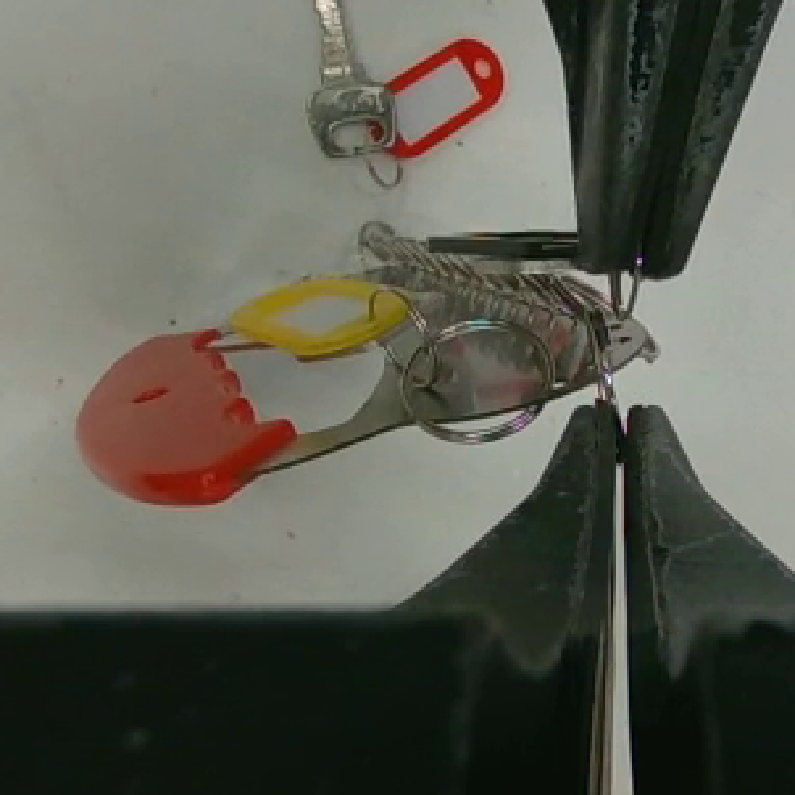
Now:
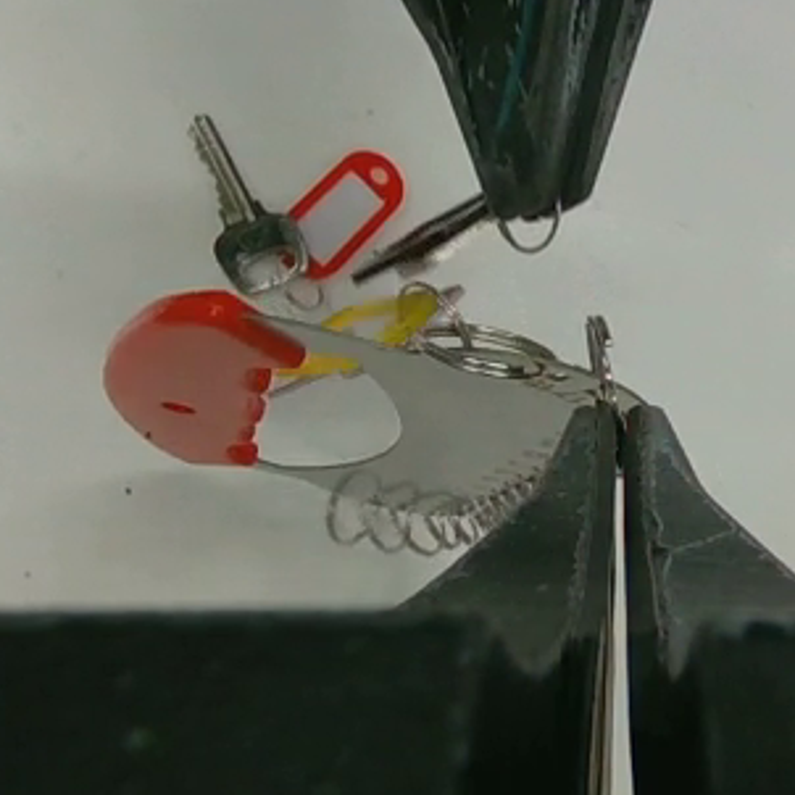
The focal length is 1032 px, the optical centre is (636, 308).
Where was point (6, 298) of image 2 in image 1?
[98, 101]
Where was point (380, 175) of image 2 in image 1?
[483, 68]
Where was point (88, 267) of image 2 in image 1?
[183, 89]
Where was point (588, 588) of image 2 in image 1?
on the gripper
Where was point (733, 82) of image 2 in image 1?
out of view
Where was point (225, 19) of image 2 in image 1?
out of view
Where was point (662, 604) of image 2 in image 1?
on the gripper
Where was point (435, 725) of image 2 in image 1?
on the gripper
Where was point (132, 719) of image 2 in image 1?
on the gripper
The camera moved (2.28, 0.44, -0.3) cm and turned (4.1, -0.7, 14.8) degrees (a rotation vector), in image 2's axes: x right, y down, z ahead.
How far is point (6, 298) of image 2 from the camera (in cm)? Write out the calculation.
In image 1: (98, 101)
Lens distortion: small
With the camera's turn undone = (98, 101) rotated by (-4.1, 0.7, -14.8) degrees = (92, 317)
Disparity in x = 92 - 6 = 86 px
Pixels from centre = 92 - 636 = -544 px
Depth = (focal length · move right - pixels from centre · move ahead) / disparity = (1032 · 2.28 - (-544) · (-0.3)) / 86 = (2352.96 - 163.2) / 86 = 2189.76 / 86 = 25.5 cm
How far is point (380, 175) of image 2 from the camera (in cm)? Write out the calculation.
In image 1: (483, 68)
Lens distortion: small
With the camera's turn undone = (483, 68) rotated by (-4.1, 0.7, -14.8) degrees = (452, 189)
Disparity in x = 452 - 380 = 72 px
Pixels from centre = 452 - 636 = -184 px
Depth = (focal length · move right - pixels from centre · move ahead) / disparity = (1032 · 2.28 - (-184) · (-0.3)) / 72 = (2352.96 - 55.2) / 72 = 2297.76 / 72 = 31.9 cm
